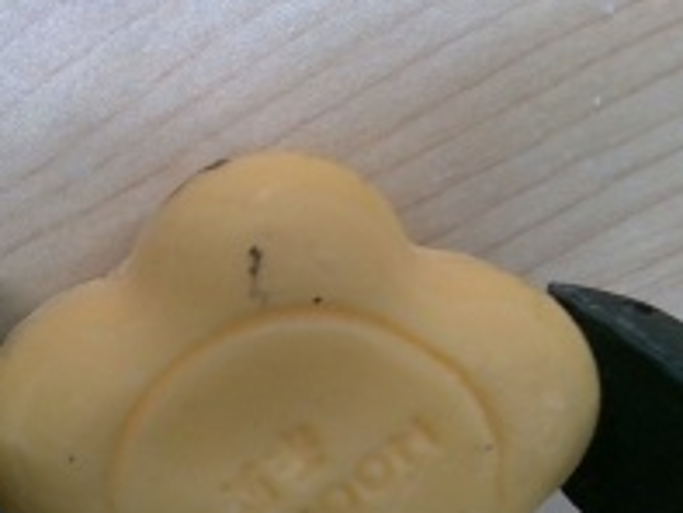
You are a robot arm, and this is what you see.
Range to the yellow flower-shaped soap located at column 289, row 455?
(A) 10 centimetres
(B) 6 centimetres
B
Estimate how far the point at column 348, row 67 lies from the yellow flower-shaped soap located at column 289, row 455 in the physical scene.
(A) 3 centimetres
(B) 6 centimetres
B
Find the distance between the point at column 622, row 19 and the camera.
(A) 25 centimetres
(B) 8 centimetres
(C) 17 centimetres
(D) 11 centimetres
D
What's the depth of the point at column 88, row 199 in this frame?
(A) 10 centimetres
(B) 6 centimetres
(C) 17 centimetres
A
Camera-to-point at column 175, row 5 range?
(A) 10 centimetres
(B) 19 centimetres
A
